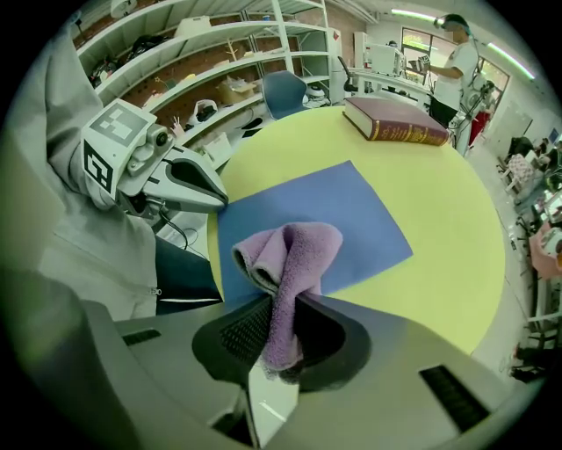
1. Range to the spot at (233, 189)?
21.1 centimetres
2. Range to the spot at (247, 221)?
17.2 centimetres
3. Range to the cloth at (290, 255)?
10.8 centimetres
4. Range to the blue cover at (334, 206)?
15.4 centimetres
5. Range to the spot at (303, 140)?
23.9 centimetres
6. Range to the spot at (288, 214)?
16.3 centimetres
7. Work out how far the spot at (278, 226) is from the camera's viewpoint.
15.7 centimetres
